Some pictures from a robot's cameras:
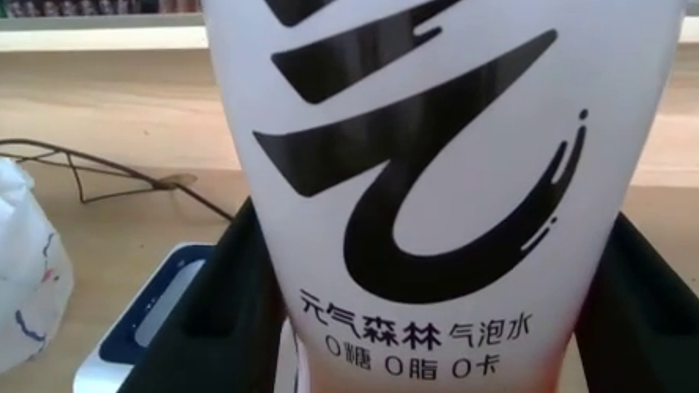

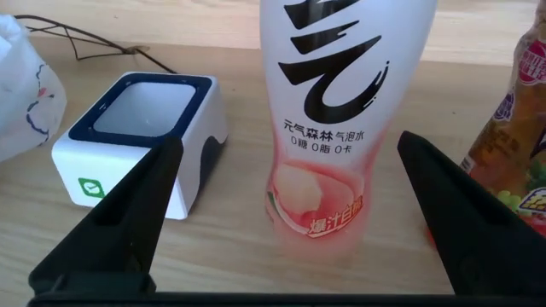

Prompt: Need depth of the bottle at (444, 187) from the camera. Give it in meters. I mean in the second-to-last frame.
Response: 0.07

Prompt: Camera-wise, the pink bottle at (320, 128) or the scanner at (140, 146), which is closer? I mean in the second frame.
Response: pink bottle

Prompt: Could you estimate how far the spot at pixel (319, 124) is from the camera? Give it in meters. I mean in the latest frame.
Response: 0.11

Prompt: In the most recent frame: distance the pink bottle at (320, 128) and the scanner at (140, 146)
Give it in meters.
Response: 0.13

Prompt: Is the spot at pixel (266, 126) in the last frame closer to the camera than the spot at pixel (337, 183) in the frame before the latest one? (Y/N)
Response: N

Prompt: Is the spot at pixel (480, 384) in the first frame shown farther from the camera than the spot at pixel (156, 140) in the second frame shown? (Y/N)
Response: N

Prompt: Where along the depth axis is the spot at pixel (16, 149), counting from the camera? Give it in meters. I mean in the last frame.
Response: 0.26

